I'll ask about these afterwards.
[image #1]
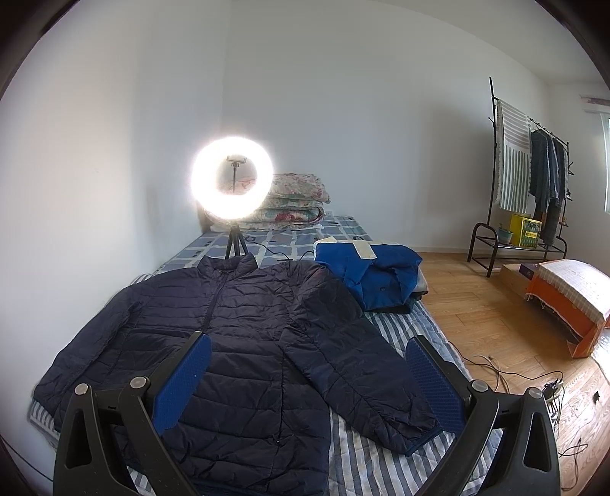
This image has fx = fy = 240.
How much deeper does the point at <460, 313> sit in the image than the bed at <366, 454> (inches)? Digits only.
31.7
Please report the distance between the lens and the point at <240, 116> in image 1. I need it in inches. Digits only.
53.9
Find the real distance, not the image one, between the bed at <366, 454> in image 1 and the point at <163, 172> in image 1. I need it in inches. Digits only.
42.0
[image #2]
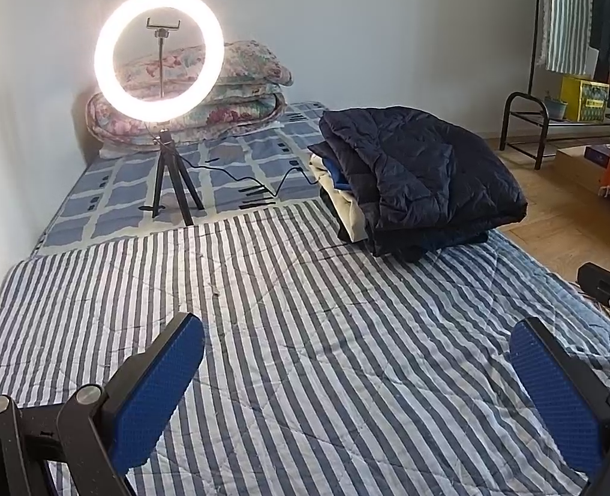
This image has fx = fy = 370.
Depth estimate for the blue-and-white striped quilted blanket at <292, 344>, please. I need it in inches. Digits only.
16.9
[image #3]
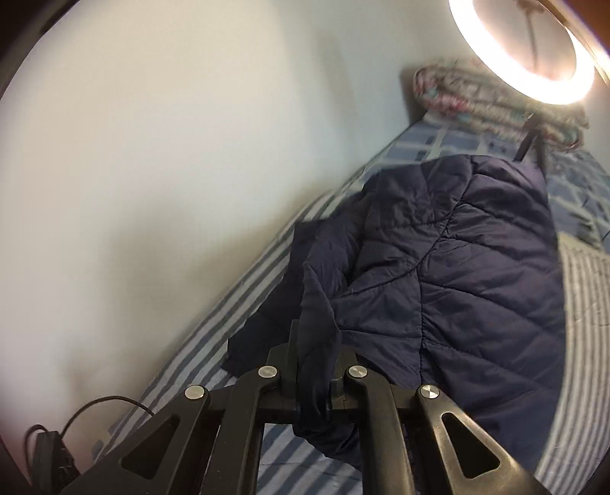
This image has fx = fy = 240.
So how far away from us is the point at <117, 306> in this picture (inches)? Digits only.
7.4
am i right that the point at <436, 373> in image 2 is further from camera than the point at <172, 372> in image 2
Yes
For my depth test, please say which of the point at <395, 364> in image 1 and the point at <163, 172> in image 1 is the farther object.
point at <163, 172> in image 1
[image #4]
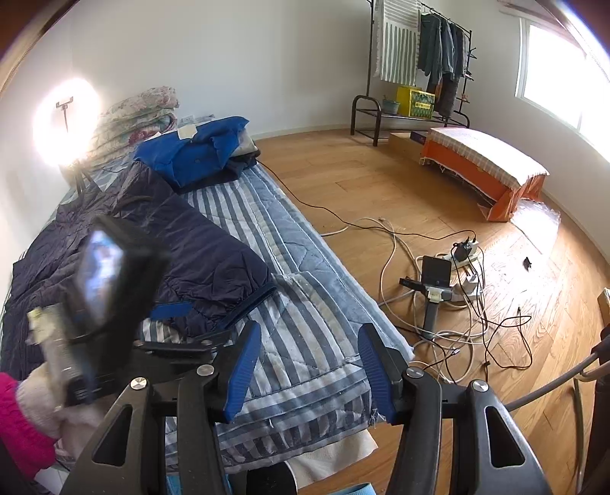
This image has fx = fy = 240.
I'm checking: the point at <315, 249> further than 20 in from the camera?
No
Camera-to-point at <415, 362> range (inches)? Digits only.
19.9
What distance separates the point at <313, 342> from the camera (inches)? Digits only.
9.5
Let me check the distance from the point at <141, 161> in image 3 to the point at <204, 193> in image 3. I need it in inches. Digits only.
3.4
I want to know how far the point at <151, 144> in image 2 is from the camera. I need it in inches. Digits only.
45.2
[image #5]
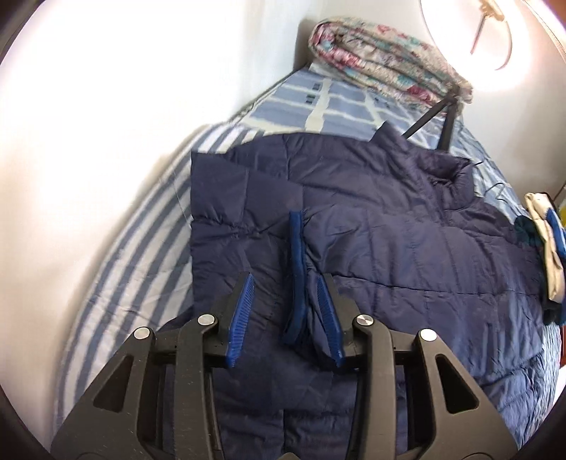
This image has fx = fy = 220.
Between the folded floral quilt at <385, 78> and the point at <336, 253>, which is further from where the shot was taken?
folded floral quilt at <385, 78>
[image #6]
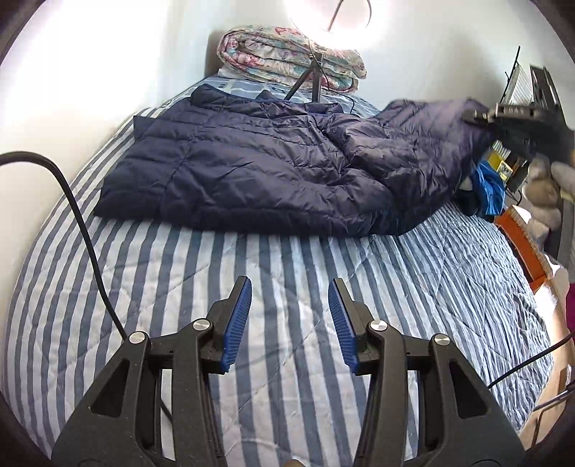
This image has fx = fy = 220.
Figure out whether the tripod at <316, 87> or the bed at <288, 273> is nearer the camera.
bed
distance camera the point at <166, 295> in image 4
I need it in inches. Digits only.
10.4
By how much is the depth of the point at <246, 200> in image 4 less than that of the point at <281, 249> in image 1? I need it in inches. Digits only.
23.7
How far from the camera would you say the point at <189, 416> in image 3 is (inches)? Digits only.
2.0
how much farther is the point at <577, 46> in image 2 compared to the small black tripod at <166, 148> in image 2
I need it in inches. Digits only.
30.8
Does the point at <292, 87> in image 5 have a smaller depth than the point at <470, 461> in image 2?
No
